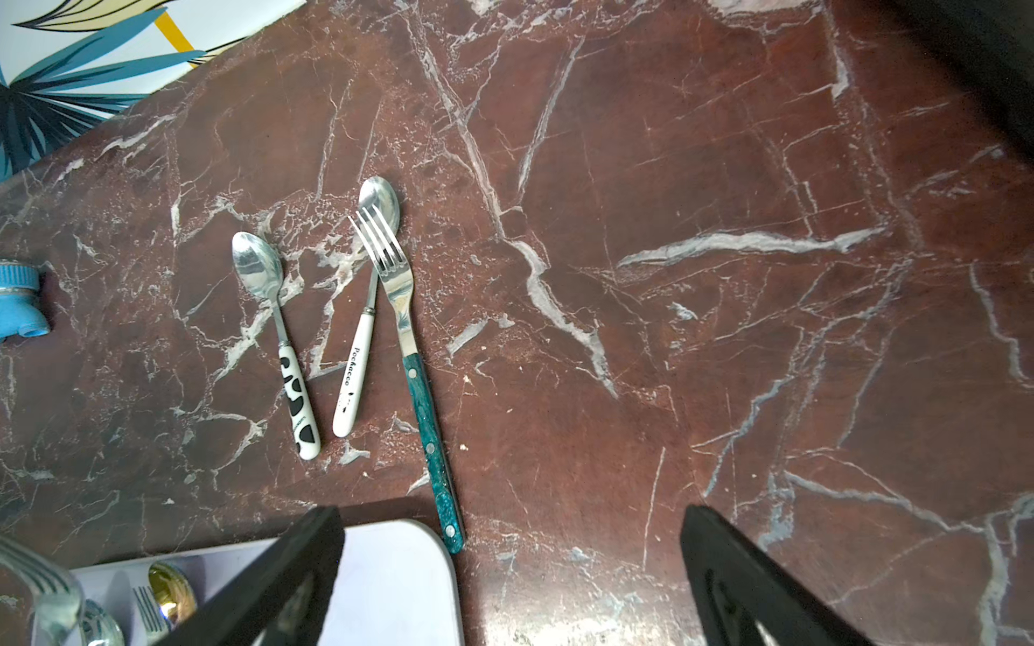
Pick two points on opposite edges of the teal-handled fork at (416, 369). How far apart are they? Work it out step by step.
Real size ≈ 21.6 cm
Edge pixels: (369, 207), (464, 533)
Size in pixels = √((464 - 369)² + (533 - 207)²) = 340 px
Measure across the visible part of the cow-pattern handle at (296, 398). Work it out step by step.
Real size ≈ 8.4 cm
Edge pixels: (284, 345), (311, 458)
Size in pixels = √((311 - 284)² + (458 - 345)²) = 116 px
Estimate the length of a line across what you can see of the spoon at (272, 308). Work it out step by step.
Real size ≈ 17.1 cm
Edge pixels: (246, 232), (320, 447)
Size in pixels = √((320 - 246)² + (447 - 232)²) = 227 px
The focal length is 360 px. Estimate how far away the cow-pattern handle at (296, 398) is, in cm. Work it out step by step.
Depth = focal length × real size / size in pixels = 360 × 8.4 / 116 = 26.1 cm
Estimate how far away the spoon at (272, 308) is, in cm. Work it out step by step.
Depth = focal length × real size / size in pixels = 360 × 17.1 / 227 = 27.1 cm
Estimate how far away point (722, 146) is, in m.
0.217
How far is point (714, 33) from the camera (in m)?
0.230
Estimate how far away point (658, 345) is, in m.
0.209
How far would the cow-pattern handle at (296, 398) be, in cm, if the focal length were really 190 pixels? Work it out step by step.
Depth = focal length × real size / size in pixels = 190 × 8.4 / 116 = 13.8 cm
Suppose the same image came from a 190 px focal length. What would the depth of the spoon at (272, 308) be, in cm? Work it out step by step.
Depth = focal length × real size / size in pixels = 190 × 17.1 / 227 = 14.3 cm
